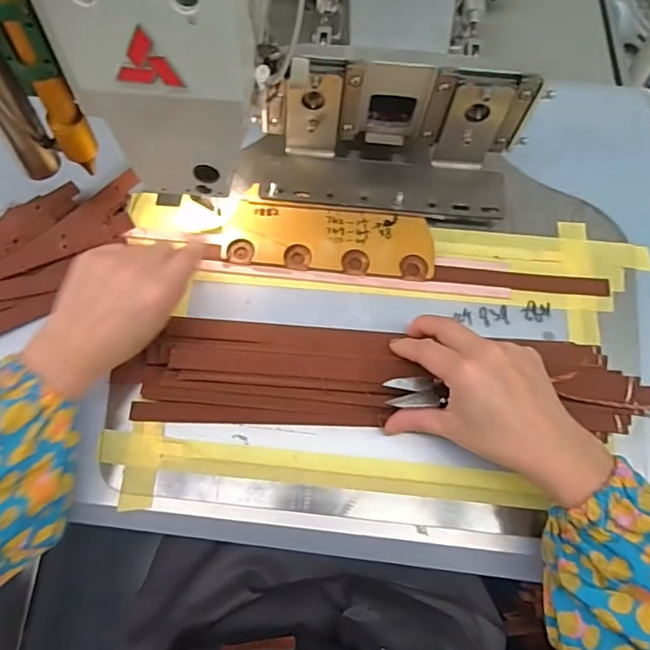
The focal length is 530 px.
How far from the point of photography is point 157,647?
1.670 ft

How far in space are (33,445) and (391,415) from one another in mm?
247

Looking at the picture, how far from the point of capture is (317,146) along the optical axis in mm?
480

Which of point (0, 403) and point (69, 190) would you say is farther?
point (69, 190)

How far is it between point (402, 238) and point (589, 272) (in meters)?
0.163

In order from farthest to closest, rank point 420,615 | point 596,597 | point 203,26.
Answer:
point 420,615
point 596,597
point 203,26

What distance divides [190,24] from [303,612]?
1.819 ft

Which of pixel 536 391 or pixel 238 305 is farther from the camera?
pixel 238 305

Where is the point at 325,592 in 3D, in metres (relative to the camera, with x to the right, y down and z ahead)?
(-0.002, 0.300, 0.600)

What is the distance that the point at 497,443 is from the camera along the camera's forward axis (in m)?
0.354

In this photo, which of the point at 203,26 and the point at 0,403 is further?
the point at 0,403

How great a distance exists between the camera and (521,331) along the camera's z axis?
1.499 ft

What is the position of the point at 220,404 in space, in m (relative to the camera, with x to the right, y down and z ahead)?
(-0.083, 0.062, 0.408)

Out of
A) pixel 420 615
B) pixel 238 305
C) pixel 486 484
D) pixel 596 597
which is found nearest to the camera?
pixel 596 597

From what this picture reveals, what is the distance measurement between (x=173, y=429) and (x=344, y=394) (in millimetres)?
133

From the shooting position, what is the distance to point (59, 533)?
1.142ft

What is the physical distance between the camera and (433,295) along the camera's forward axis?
1.511ft

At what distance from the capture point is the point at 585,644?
34.4 centimetres

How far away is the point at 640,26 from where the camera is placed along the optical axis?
28.15 inches

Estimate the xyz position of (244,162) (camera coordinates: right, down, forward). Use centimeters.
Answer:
(-7.8, -15.4, 49.8)

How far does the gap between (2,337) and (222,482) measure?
216 millimetres

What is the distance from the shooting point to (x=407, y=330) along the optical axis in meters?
0.434

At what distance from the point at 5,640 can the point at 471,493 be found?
0.846m
